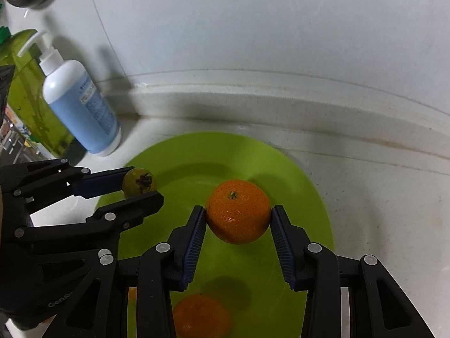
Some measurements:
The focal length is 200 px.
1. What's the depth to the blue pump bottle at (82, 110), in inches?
6.3
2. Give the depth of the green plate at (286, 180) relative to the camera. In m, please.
0.162
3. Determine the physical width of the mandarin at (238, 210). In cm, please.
3.8
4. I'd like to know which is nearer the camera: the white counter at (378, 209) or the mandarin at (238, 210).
mandarin
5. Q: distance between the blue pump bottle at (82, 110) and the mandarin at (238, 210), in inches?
7.7
